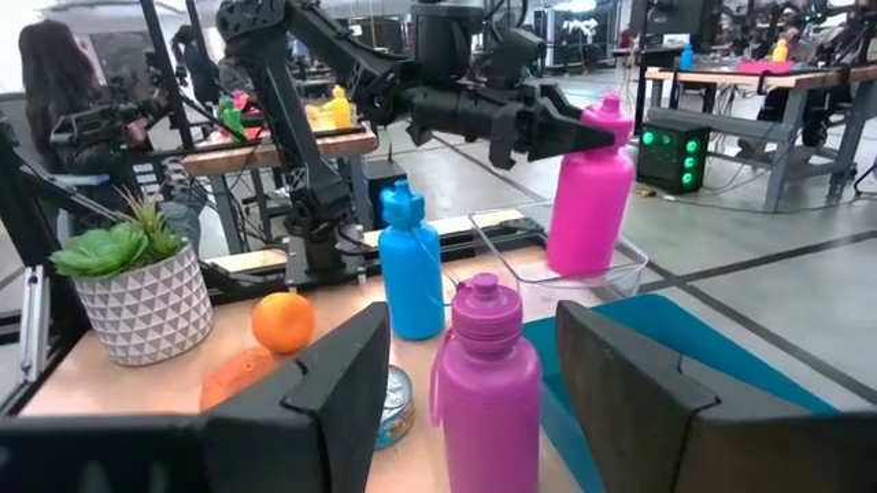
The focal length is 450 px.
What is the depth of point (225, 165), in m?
1.745
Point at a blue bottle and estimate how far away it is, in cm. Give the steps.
Position in the image: (409, 252)
Opposite edges: (403, 180), (416, 340)
Apparent size = √((416 − 403)² + (340 − 180)²) = 161 px
True size ≈ 19.7 cm
Distance from the camera = focal length × true size / apparent size = 450 × 19.7 / 161 = 55.1 cm
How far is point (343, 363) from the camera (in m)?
0.072
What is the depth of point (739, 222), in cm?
278.8
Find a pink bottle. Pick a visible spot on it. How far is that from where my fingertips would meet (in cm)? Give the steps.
Where the fingertips would meet: at (479, 319), depth ≈ 10.9 cm
Pink bottle: at (598, 173), depth ≈ 43.9 cm
Forward = object depth − fingertip depth = 43.9 − 10.9 = 33.0 cm
Right of the fingertips ≈ 15.0 cm
Down from the fingertips ≈ -8.8 cm
Total distance = √(forward² + right² + down²) = √(33.0² + 15.0² + (-8.8)²) = 37.3 cm
